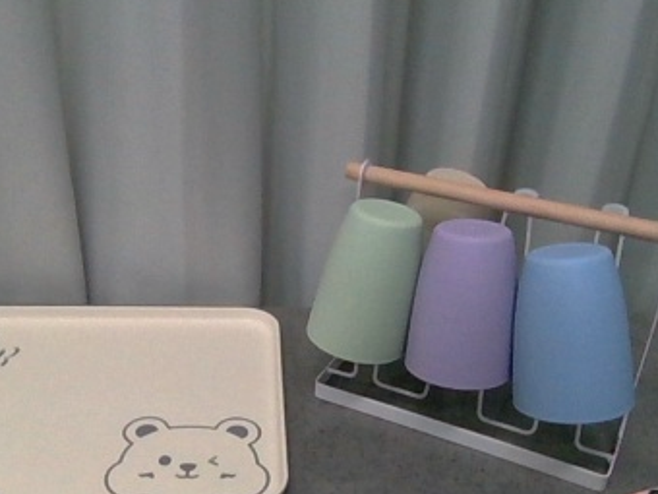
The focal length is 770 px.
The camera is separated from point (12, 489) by 50.5 centimetres.
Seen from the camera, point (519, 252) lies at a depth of 60.0 centimetres.
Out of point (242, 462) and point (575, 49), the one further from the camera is point (575, 49).
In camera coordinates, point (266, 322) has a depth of 74.1 centimetres.
